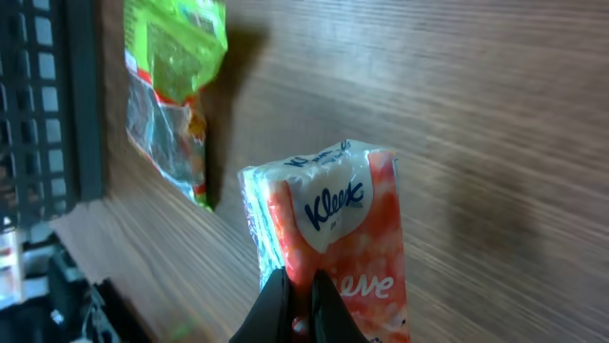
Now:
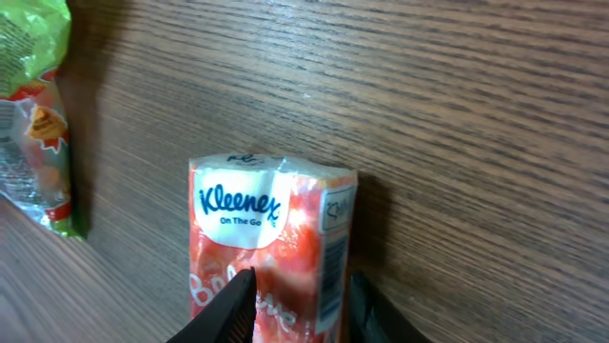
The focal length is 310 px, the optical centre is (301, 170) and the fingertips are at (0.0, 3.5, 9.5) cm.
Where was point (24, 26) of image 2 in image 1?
[197, 55]
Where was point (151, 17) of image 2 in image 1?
[282, 45]
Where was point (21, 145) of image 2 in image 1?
[183, 138]
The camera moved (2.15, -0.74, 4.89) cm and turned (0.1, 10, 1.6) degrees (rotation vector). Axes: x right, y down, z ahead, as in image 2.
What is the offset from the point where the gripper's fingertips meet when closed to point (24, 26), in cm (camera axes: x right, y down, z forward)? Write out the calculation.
In image 1: (197, 55)
Lens distortion: small
Corrected for the turn = (197, 55) rotated by (-0.1, -10, -1.6) degrees = (129, 50)
Shift in x = 129 - 24 = 105 px
Pixels from centre = 129 - 301 = -172 px
Depth = (focal length * move right - pixels from centre * move ahead) / shift = (310 * 2.15 - (-172) * 4.89) / 105 = (666.5 - (-841.08)) / 105 = 1507.58 / 105 = 14.4 cm
Right of the camera: about -13.0 cm
Down from the camera: about -6.8 cm
Offset = (right, down, depth) - fingertips = (-13.0, -6.8, 14.4) - (0.0, 3.5, 9.5) = (-13.0, -10.3, 4.9) cm
Would the fingertips close on that exact spot? no
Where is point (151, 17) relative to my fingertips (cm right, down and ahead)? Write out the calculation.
In image 1: (282, 45)
Lens distortion: small
Corrected for the turn = (282, 45) rotated by (-0.1, -10, -1.6) degrees = (223, 44)
Shift in x = 223 - 151 = 72 px
Pixels from centre = 223 - 301 = -78 px
Depth = (focal length * move right - pixels from centre * move ahead) / shift = (310 * 2.15 - (-78) * 4.89) / 72 = (666.5 - (-381.42)) / 72 = 1047.92 / 72 = 14.6 cm
Right of the camera = (x - centre x) * depth / focal length = (151 - 301) * 14.6 / 310 = -7.1 cm
Down from the camera = (y - centre y) * depth / focal length = (17 - 170) * 14.6 / 310 = -7.2 cm
Offset = (right, down, depth) - fingertips = (-7.1, -7.2, 14.6) - (0.0, 3.5, 9.5) = (-7.1, -10.7, 5.1) cm
Would the fingertips close on that exact spot? no
